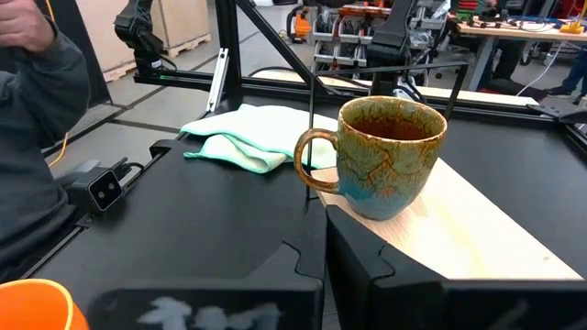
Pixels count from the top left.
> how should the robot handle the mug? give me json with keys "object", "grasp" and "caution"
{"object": "mug", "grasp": "hold it gently by the handle", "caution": "keep it upright in case there is liquid inside, and don't knock it since it looks ceramic"}
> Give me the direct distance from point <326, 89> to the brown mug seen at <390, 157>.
It comes to 46.5cm.
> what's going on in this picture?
a glazed ceramic mug sits on a light wooden board on a black work surface, with a folded pale green cloth behind it, a person at the left and a cluttered workshop in the background.
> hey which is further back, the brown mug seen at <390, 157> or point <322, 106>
Point <322, 106>, by depth.
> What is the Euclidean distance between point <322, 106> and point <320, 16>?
My estimate is 191.6cm.
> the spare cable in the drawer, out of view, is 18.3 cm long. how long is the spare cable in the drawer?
the spare cable is 18.3 cm long.
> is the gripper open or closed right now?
the gripper looks closed, with its dark jaws together at the bottom of the view.
